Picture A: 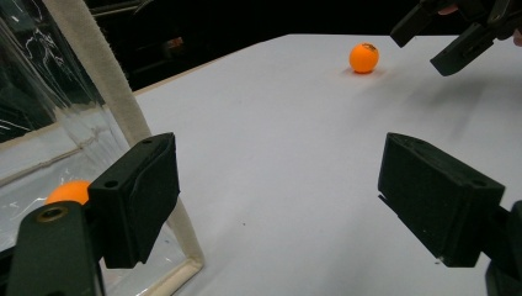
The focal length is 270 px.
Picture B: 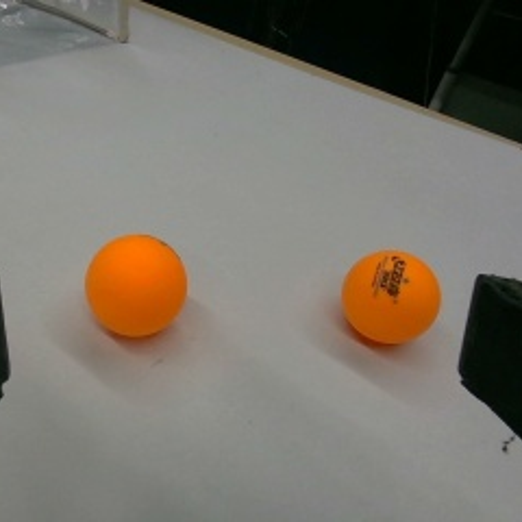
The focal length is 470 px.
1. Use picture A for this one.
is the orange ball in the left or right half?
right
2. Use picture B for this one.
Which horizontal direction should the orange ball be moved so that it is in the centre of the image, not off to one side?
right
